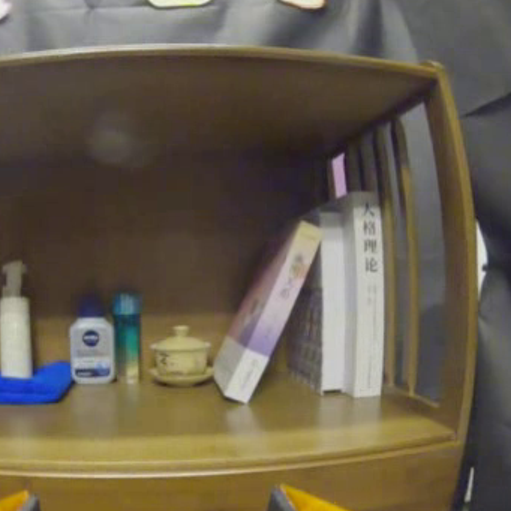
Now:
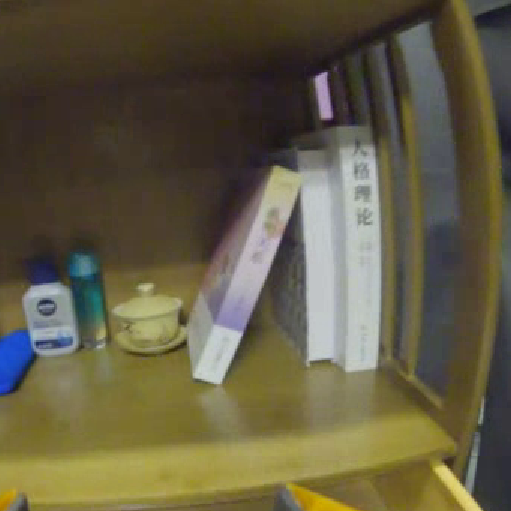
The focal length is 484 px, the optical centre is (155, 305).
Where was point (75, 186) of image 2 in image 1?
[125, 237]
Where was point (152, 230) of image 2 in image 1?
[187, 281]
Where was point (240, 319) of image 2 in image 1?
[267, 346]
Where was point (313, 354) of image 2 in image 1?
[326, 385]
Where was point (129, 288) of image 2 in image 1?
[165, 329]
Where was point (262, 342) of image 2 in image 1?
[281, 379]
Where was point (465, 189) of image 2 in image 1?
[448, 228]
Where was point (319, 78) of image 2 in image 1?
[337, 160]
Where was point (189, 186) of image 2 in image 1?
[222, 246]
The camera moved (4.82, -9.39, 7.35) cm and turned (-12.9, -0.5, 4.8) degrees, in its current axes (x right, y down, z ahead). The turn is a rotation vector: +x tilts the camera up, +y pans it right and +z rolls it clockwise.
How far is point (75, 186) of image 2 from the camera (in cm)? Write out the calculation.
Match in image 1: (125, 237)
Lens distortion: too large to triangulate
Estimated depth: about 59.8 cm
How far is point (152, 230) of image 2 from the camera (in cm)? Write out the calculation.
Match in image 1: (187, 281)
Lens distortion: too large to triangulate
Estimated depth: about 61.5 cm
